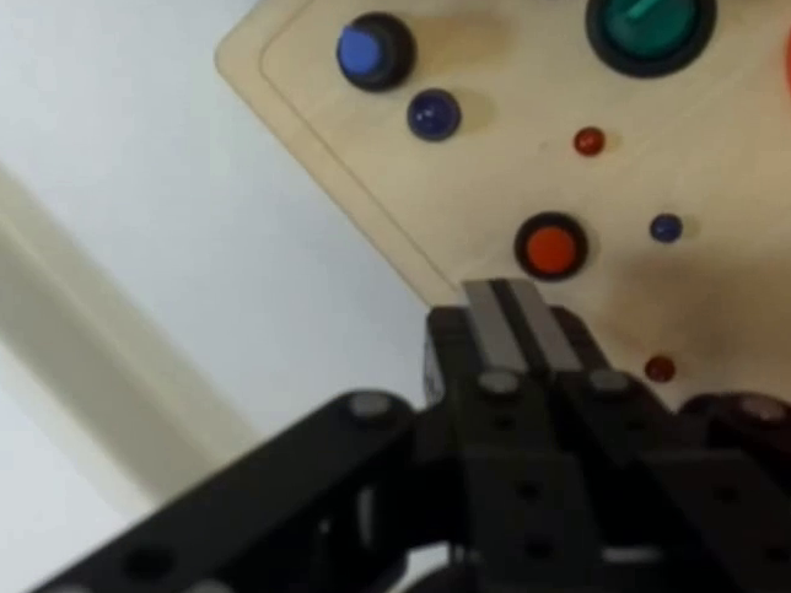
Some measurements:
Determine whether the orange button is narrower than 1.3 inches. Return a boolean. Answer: true
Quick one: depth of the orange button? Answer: 7.1 inches
